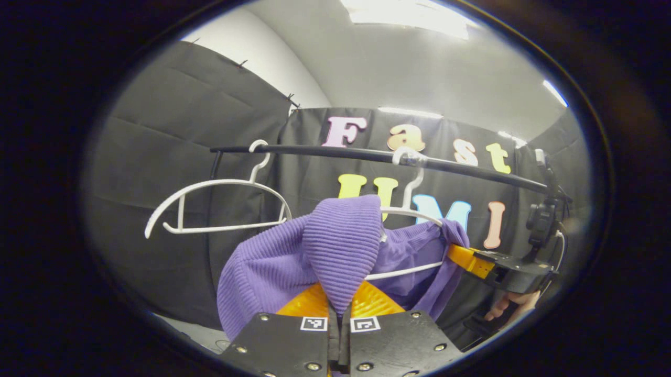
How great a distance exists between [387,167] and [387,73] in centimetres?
214.2

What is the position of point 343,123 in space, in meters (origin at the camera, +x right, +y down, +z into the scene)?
(0.058, -0.568, 1.140)

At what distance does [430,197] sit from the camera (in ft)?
2.521

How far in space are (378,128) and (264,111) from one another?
861mm

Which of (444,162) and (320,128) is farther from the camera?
(320,128)

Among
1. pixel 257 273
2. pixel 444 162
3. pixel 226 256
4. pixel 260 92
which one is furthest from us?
pixel 260 92

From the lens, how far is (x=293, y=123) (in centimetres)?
125.3

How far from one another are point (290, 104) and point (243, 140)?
0.690 metres

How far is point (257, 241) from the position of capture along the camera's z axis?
0.131 metres

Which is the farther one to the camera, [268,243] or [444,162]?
[444,162]

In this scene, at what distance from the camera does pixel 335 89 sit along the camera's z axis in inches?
105.90

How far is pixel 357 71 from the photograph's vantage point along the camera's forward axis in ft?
6.500

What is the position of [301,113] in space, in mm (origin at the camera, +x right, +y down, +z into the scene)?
(-297, -755, 1277)

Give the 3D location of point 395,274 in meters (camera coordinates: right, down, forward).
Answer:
(0.078, 0.124, 0.184)

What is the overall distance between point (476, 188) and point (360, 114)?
98.7cm

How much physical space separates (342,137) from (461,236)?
1054mm

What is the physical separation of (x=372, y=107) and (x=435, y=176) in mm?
3033

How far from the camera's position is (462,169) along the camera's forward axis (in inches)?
7.10

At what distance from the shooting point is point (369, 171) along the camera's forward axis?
972mm

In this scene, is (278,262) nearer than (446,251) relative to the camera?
Yes

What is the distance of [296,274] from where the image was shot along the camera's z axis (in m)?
0.124

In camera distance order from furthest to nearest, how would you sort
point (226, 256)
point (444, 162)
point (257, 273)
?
point (226, 256) → point (444, 162) → point (257, 273)

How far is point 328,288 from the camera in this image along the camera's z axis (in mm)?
93
